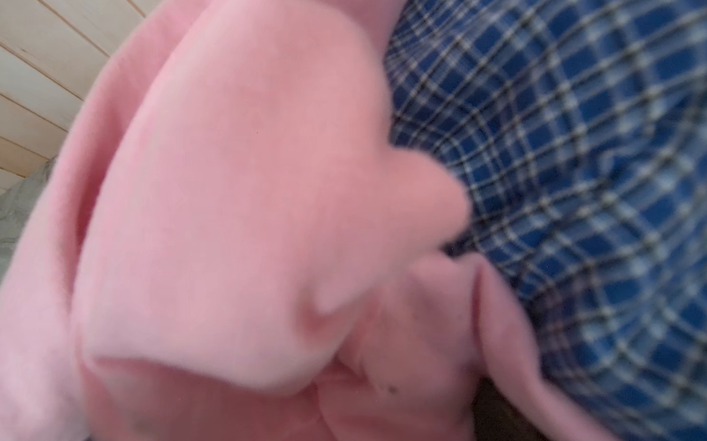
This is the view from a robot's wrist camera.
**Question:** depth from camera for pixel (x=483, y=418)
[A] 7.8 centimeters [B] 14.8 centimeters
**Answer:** [A]

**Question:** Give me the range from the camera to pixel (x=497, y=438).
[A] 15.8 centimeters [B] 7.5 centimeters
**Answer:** [B]

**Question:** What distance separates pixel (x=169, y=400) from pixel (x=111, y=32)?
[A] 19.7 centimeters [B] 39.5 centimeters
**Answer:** [B]

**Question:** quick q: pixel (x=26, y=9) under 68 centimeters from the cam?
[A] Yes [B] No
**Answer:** [A]

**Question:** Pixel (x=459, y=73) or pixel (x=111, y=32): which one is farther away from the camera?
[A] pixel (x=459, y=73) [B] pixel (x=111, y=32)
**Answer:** [B]

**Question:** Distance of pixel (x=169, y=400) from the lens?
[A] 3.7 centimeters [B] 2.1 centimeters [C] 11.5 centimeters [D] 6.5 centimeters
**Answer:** [D]

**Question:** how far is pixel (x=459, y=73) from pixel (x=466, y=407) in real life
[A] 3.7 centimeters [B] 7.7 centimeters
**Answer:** [B]

